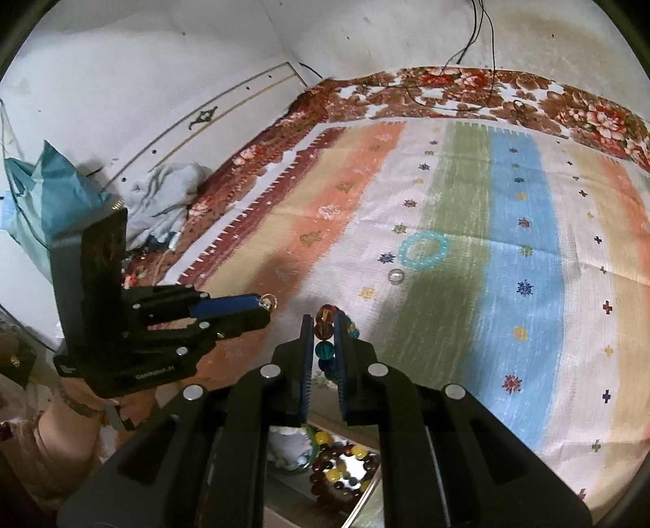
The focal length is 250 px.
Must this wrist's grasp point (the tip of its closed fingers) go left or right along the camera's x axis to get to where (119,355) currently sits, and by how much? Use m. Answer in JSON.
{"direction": "left", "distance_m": 0.130}

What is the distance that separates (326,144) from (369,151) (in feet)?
0.520

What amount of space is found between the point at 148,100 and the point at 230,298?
0.944 meters

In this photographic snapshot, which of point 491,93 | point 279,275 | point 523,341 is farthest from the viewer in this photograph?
point 491,93

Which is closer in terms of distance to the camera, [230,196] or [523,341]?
[523,341]

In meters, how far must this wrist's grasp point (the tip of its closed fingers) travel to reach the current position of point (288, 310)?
0.200

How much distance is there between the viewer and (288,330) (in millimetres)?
301

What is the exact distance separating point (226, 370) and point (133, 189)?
621 millimetres

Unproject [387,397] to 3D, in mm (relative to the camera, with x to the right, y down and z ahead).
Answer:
(19, 40, 66)

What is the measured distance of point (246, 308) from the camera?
0.586 feet

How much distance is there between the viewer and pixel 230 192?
0.622 metres

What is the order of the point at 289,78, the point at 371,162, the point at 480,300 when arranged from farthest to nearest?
1. the point at 289,78
2. the point at 371,162
3. the point at 480,300

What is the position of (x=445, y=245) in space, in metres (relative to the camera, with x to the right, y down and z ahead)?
(0.163, -0.024, 0.308)

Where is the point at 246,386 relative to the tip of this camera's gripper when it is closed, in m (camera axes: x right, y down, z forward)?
(-0.026, 0.003, -0.060)

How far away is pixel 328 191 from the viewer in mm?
475

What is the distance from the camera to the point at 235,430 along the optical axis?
0.051 m

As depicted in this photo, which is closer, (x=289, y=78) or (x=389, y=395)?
(x=389, y=395)

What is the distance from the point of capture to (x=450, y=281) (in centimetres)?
27.6

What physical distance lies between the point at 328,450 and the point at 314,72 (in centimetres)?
144.0

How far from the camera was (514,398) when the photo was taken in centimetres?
16.2

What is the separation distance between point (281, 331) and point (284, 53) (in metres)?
1.326

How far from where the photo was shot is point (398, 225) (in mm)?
362

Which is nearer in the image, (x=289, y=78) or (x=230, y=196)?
(x=230, y=196)

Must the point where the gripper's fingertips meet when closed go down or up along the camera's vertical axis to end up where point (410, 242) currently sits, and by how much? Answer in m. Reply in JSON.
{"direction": "up", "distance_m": 0.064}

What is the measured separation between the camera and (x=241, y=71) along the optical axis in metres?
0.818

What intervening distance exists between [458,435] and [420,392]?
1.02 inches

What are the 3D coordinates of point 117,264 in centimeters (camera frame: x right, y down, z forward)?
(-16.4, 0.1, 14.6)
